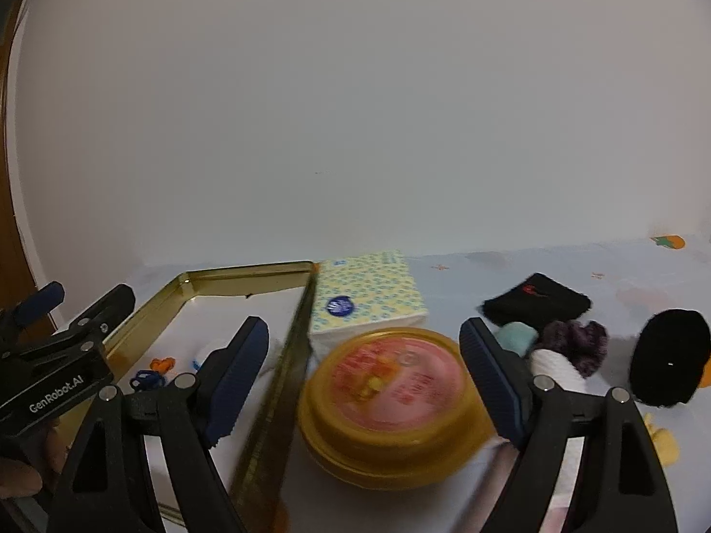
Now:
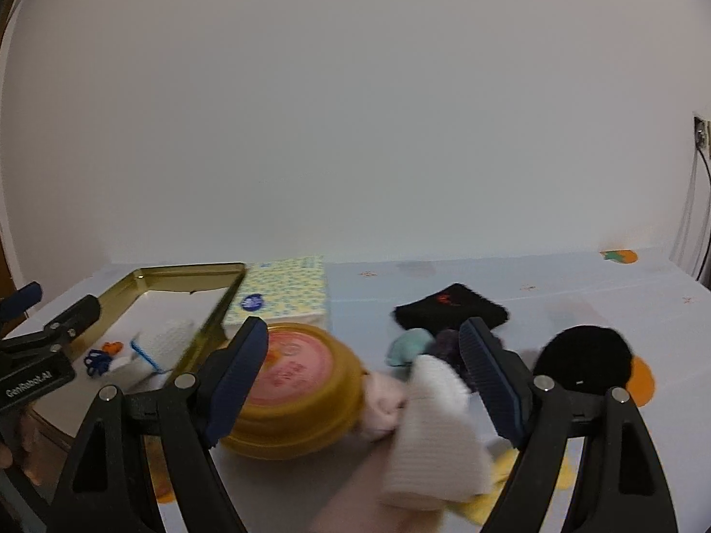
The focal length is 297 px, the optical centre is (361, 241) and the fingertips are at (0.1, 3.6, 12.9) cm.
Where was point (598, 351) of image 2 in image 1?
[685, 333]
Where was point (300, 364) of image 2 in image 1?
[426, 375]
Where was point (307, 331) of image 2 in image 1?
[418, 335]
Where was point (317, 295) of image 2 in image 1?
[413, 294]
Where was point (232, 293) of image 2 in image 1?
[310, 297]
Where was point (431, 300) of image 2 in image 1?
[517, 292]
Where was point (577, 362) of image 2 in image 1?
[667, 345]
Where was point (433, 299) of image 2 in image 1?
[519, 290]
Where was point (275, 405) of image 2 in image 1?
[410, 429]
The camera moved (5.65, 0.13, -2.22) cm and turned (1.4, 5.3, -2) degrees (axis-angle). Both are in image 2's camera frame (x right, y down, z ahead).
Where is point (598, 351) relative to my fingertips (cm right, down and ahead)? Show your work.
Same point in image 1: (685, 333)
Lens distortion: too large to triangulate
Estimated depth ≈ 14.3 cm
Right of the camera ≈ 16.1 cm
Down from the camera ≈ 7.4 cm
Offset = (right, down, depth) − fingertips = (16.1, 7.4, 14.3) − (0.1, 3.6, 12.9) = (16.0, 3.8, 1.4) cm
Is that point where the fingertips would close? no
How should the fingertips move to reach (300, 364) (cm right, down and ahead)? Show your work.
Same point in image 1: (426, 375)
Lens distortion: too large to triangulate
Estimated depth ≈ 16.9 cm
Right of the camera ≈ -3.8 cm
Down from the camera ≈ 7.6 cm
Offset = (right, down, depth) − fingertips = (-3.8, 7.6, 16.9) − (0.1, 3.6, 12.9) = (-3.9, 4.0, 4.0) cm
Is that point where the fingertips would close? no
